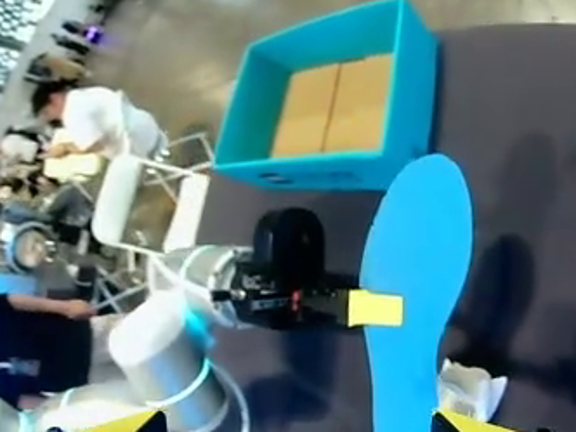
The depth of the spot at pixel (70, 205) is 3135 mm.
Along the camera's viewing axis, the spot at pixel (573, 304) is 355 mm out.
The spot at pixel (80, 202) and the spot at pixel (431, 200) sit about 3685 mm from each other.
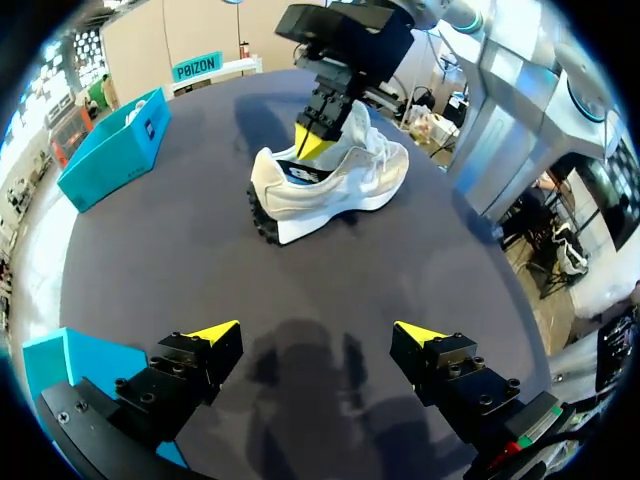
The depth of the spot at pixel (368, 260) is 286 mm.
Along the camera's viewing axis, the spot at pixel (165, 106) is 464 mm out.
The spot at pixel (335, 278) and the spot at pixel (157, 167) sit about 482 mm from each other.
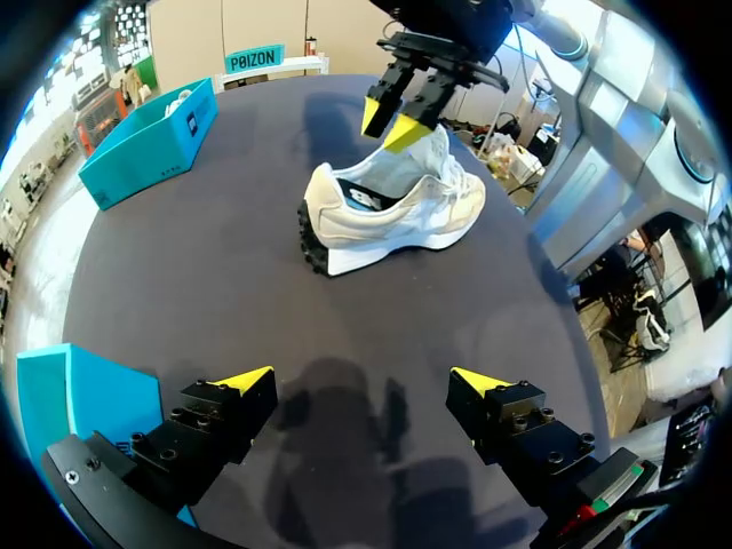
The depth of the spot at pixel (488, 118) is 2036 mm.
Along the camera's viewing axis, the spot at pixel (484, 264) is 327 mm out.
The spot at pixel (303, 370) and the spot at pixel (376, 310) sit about 106 mm from each other.
